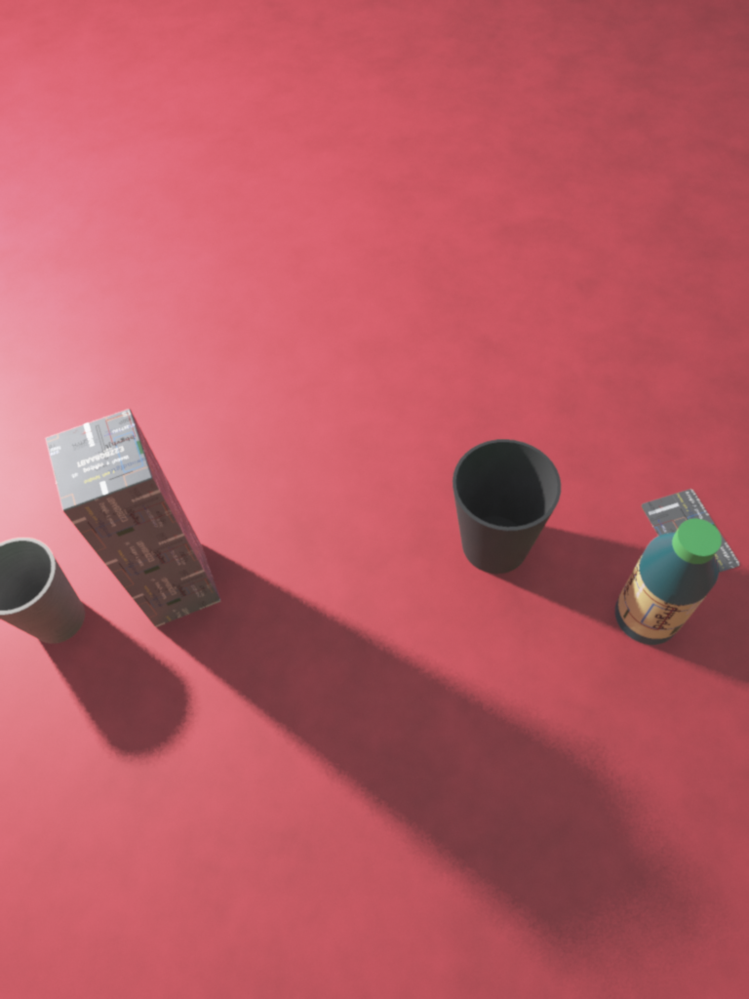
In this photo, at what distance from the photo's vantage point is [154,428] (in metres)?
0.794

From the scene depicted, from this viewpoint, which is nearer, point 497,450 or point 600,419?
point 497,450

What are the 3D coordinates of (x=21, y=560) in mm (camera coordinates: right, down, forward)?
(-300, 52, 646)

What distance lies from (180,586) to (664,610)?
1.283ft

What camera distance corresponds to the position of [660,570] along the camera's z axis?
56.5 cm

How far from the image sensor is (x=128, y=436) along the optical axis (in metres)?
0.530

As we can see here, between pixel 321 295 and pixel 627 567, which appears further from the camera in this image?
pixel 321 295

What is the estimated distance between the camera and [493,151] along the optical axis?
100.4 cm

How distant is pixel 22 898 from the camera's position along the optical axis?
572 millimetres

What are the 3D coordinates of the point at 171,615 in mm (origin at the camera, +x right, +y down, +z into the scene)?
(-180, 102, 672)

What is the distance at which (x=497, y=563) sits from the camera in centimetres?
66.4

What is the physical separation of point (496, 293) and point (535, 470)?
1.020ft

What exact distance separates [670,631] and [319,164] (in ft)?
2.439

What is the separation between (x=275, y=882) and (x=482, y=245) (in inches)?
28.11

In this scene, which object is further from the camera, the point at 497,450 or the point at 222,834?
the point at 497,450

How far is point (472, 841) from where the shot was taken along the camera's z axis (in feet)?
1.893

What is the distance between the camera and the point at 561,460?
0.749 meters
